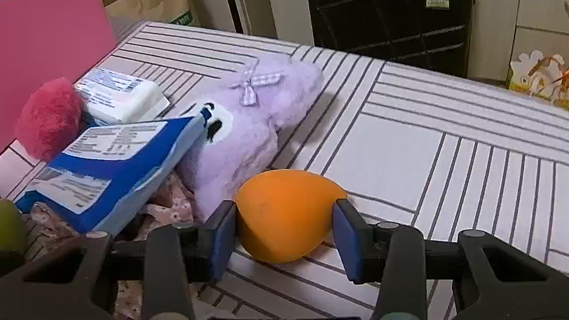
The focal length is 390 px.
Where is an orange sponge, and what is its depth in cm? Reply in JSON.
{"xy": [284, 218], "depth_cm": 14.8}
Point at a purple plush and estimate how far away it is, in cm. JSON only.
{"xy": [269, 97], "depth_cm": 20.2}
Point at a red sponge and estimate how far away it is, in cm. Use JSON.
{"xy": [48, 123], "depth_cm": 23.0}
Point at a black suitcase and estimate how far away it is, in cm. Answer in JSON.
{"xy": [407, 12], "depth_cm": 71.9}
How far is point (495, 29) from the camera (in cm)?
87.8
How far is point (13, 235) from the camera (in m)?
0.174
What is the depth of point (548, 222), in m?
0.154
